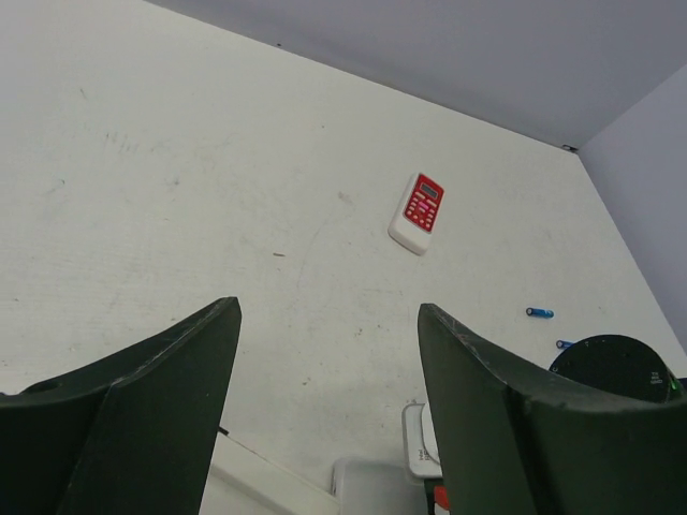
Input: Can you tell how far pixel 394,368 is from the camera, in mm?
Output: 423 mm.
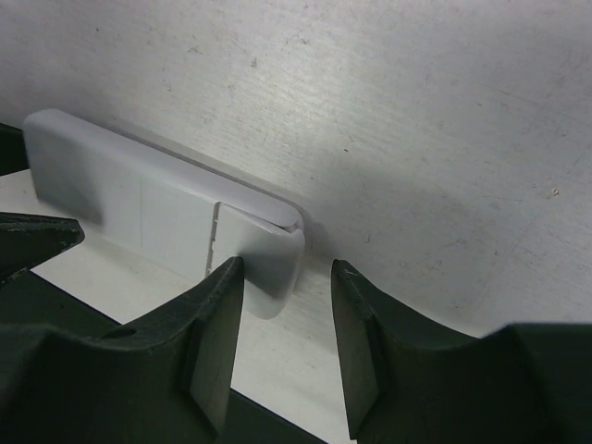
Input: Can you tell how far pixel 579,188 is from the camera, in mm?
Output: 108 mm.
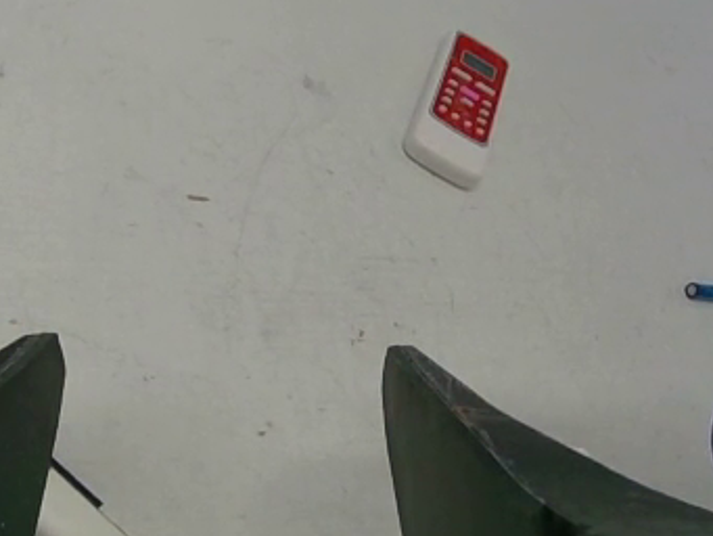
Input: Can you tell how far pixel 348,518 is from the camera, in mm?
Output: 385 mm.
